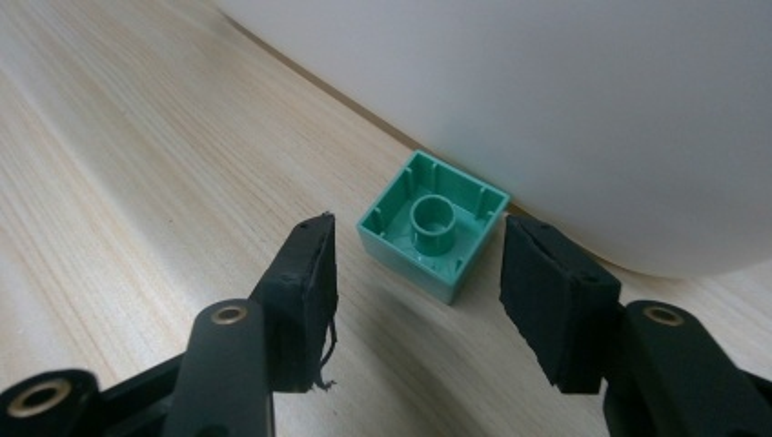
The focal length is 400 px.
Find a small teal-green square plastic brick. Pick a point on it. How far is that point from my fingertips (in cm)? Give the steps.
Where the fingertips would meet: pixel (416, 241), depth: about 11.2 cm
Small teal-green square plastic brick: pixel (443, 221), depth: about 12.0 cm
Ahead = object depth - fingertip depth = 12.0 - 11.2 = 0.8 cm
Right of the fingertips: about 0.9 cm
Down from the fingertips: about -0.6 cm
Straight-line distance = sqrt(ahead^2 + right^2 + down^2) = sqrt(0.8^2 + 0.9^2 + (-0.6)^2) = 1.3 cm
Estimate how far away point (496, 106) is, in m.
0.093
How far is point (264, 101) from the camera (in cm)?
16.8
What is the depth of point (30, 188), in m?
0.158
